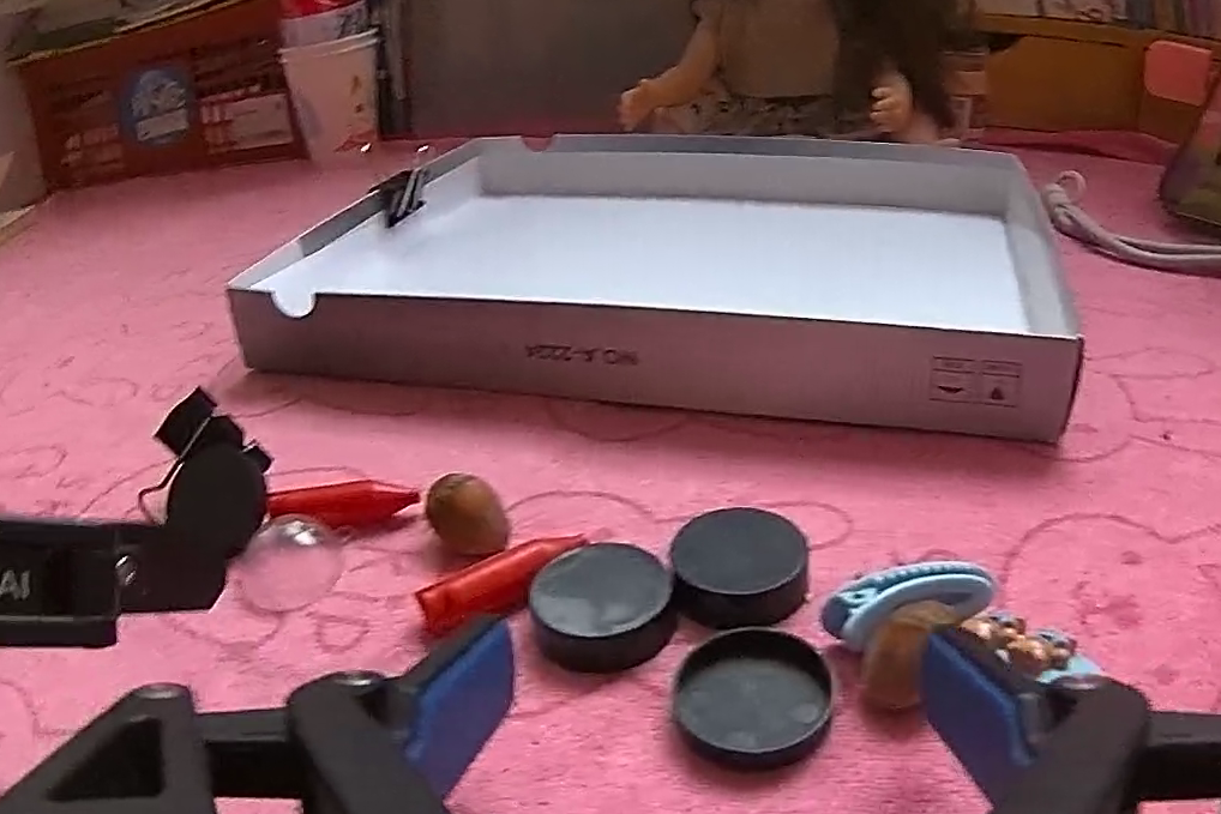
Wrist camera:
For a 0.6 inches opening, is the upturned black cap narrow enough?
no
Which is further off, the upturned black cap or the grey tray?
the grey tray
